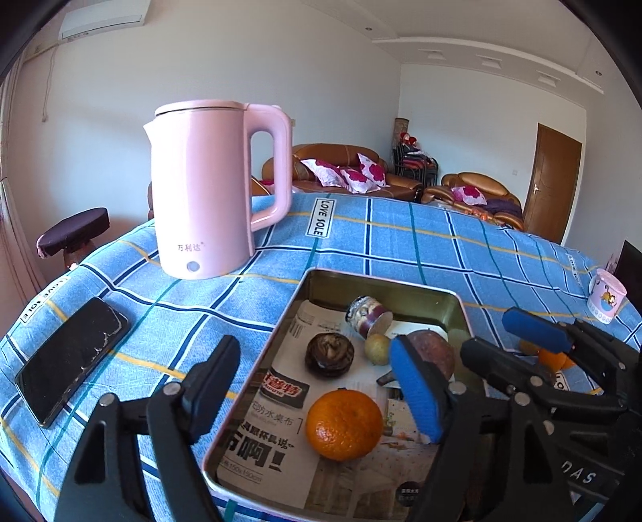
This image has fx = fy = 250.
Which direction, left or right, is a sideways-moving arm going if it passes over the dark brown fruit at (x=329, y=353) before the pink kettle?
(1) left
(2) right
-> (1) left
If a tool sweeps the pink kettle leftward in the camera image, does the pink kettle get closer to the small yellowish fruit at (x=377, y=348)?
(1) yes
(2) no
-> (2) no
If you rescaled a life-size picture of the pink kettle to the real size of the dark brown fruit at (x=329, y=353), would it get smaller?
(1) no
(2) yes
-> (2) yes
Would a sleeve tailored to the pink kettle be too loose on the dark brown fruit at (x=329, y=353)?
(1) yes
(2) no
-> (1) yes
